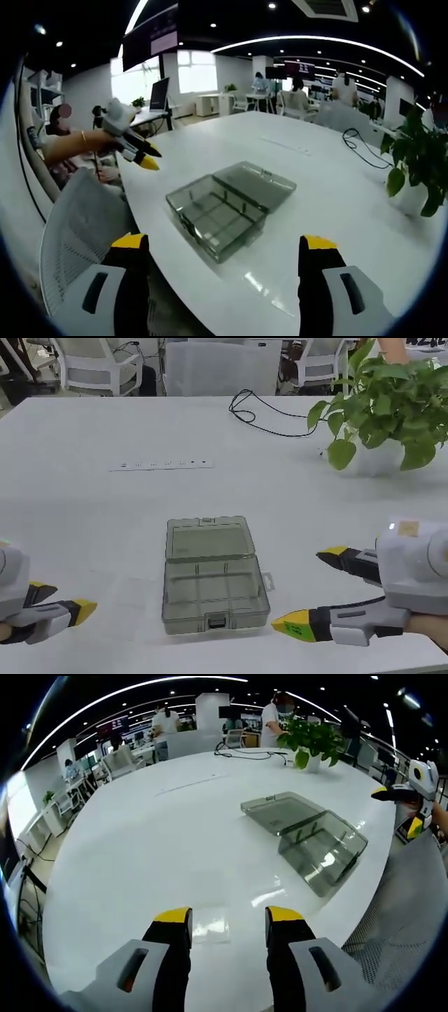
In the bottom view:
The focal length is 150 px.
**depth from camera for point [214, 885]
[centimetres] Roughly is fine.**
It's roughly 20 cm from the lens.

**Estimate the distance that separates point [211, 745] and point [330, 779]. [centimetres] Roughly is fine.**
~91 cm

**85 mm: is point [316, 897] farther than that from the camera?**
Yes.

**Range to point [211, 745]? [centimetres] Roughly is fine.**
99 cm from the camera.

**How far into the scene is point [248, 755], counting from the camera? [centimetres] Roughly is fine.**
Estimated at 80 cm.

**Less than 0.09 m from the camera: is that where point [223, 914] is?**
No.

